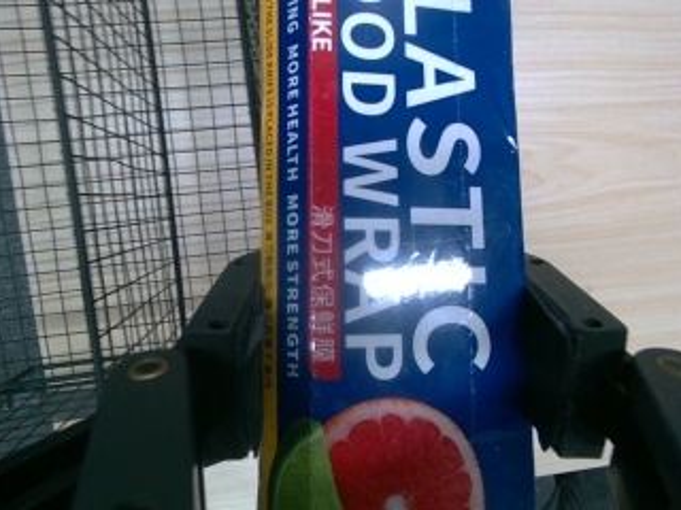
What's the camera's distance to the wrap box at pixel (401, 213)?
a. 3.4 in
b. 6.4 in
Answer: a. 3.4 in
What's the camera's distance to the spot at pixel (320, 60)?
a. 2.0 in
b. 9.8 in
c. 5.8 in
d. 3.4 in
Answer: d. 3.4 in
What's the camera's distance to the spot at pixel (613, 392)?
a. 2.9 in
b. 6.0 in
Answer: a. 2.9 in
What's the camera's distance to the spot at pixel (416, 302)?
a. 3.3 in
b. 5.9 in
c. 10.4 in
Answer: a. 3.3 in
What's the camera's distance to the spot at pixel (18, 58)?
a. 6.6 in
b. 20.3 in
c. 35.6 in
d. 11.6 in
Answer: d. 11.6 in
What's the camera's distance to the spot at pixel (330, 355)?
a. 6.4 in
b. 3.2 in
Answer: b. 3.2 in
